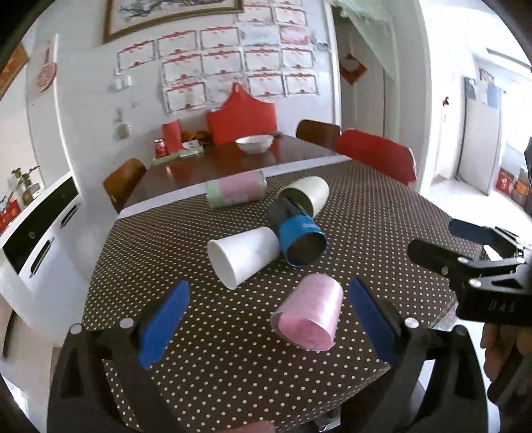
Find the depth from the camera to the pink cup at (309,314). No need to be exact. approx. 17 cm
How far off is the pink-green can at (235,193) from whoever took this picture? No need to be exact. approx. 45 cm
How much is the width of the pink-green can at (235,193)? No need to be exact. approx. 7 cm
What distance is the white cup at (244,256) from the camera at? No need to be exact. approx. 26 cm
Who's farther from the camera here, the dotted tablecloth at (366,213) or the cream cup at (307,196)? the dotted tablecloth
